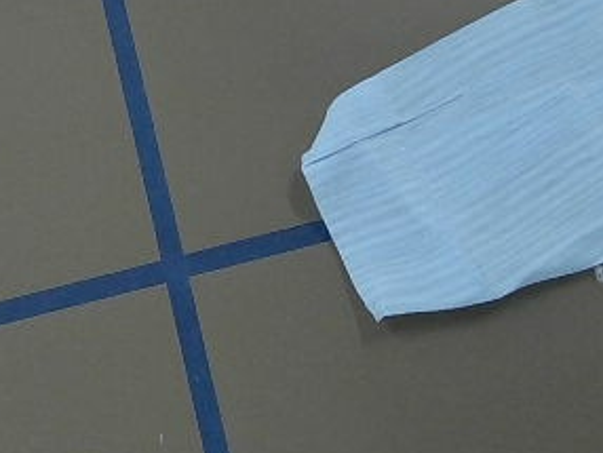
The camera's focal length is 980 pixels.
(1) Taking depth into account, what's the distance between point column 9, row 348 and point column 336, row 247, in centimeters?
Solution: 14.5 centimeters
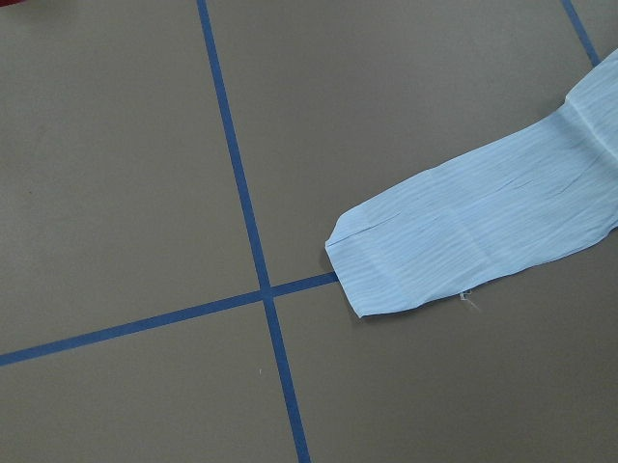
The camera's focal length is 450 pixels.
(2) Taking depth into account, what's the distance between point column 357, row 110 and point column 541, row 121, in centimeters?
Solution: 19.0 centimeters
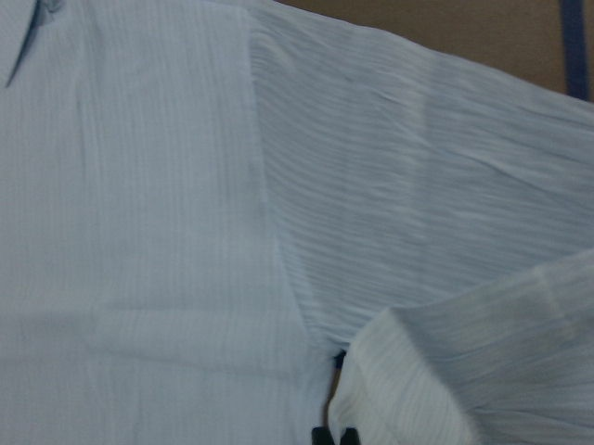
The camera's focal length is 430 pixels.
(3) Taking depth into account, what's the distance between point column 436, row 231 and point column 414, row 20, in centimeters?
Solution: 11.8 centimeters
